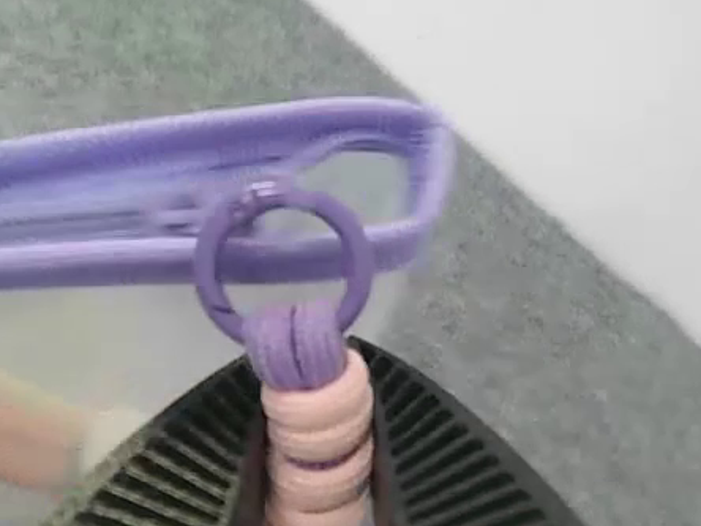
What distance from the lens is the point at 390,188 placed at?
1.471 ft

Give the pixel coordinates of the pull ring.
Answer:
[283,253]

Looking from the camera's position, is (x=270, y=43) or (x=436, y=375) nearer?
(x=436, y=375)

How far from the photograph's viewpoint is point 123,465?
8.7 cm

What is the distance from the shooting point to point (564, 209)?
1.638 ft

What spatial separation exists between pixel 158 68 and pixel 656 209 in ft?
1.078

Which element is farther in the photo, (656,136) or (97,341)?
(656,136)

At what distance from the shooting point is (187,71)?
0.427 m

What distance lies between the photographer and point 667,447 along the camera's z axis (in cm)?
42.6

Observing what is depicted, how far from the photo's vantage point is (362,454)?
10.5 centimetres

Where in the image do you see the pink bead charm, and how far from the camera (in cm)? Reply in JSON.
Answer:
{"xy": [316, 471], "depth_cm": 10.2}

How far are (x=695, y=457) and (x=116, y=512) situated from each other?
431 millimetres

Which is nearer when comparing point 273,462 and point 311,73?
point 273,462

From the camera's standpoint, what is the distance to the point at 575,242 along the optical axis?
49.9cm

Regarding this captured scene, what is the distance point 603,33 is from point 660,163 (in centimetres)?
9.1

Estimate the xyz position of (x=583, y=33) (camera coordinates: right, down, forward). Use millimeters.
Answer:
(145, -142, 430)

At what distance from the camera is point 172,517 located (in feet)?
0.274

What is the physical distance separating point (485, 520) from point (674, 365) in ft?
1.423

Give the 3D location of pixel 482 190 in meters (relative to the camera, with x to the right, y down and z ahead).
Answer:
(0.091, -0.050, 0.487)
